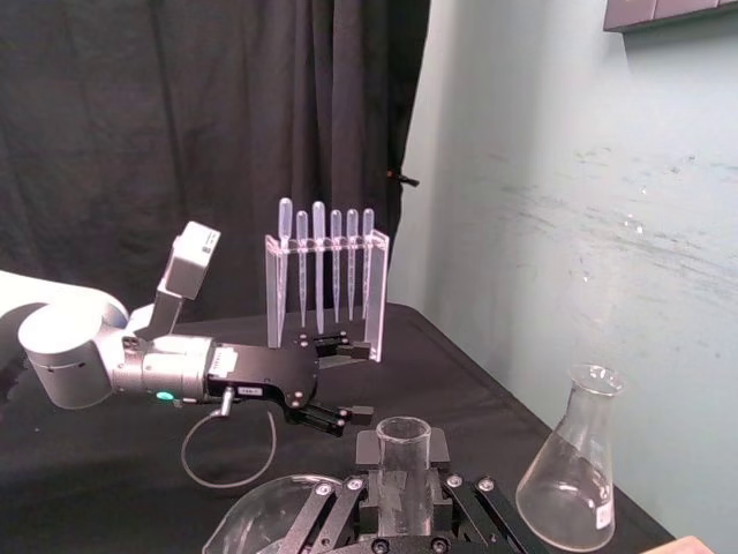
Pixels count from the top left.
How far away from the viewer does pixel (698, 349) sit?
24.7 inches
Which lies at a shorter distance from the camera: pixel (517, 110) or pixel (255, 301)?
pixel (517, 110)
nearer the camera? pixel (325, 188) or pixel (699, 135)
pixel (699, 135)
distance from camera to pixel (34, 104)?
40.8 inches
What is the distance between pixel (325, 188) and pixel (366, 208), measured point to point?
5.4 inches
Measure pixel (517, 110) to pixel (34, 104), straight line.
42.9 inches
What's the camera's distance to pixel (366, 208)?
36.8 inches
